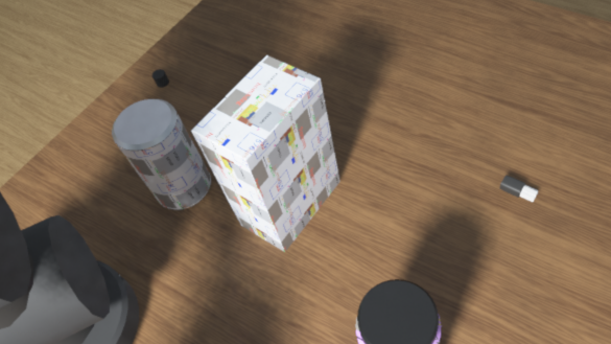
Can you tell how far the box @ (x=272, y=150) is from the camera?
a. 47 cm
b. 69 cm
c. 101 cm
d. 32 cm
a.
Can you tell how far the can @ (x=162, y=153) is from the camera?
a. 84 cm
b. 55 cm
b.
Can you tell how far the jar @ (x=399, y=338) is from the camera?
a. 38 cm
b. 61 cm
a.
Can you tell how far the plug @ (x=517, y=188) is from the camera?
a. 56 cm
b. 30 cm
a.
